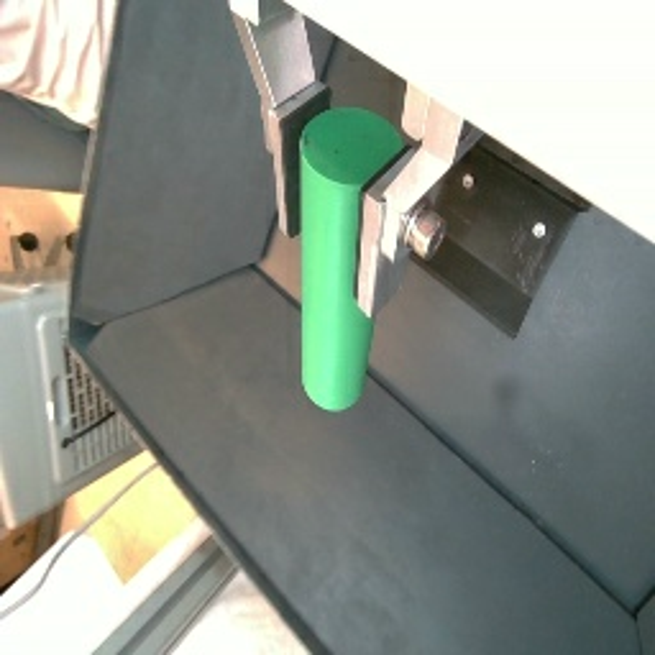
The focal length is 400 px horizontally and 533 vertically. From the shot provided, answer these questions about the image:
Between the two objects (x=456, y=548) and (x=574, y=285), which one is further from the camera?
(x=456, y=548)

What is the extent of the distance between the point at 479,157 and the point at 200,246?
0.329 m

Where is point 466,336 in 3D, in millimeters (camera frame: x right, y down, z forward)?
(156, 7, 425)

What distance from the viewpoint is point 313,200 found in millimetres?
120

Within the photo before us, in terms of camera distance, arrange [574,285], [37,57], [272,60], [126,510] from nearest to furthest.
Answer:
[272,60] → [574,285] → [37,57] → [126,510]

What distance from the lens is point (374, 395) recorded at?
1.521ft

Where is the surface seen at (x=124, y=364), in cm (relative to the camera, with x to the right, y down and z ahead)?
(-24.2, 3.4, 49.0)

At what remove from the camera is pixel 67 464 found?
809mm

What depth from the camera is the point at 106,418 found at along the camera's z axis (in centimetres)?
85.5

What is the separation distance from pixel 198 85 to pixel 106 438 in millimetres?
660

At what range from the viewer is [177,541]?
46.6 cm

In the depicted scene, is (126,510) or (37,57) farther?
(126,510)

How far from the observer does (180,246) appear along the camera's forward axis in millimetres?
496

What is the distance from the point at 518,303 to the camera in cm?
38.4

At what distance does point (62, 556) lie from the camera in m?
0.391

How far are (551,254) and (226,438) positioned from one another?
1.195 ft

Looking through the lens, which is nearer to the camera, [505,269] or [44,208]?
[505,269]

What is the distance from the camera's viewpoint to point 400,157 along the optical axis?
12.0cm

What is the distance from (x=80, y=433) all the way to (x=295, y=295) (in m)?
0.592

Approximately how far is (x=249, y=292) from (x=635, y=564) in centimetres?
46.7

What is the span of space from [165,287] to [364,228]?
1.484 feet

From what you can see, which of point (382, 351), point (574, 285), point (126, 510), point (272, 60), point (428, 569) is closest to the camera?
point (272, 60)

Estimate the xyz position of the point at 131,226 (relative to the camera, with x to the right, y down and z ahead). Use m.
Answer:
(-0.224, -0.090, 0.473)
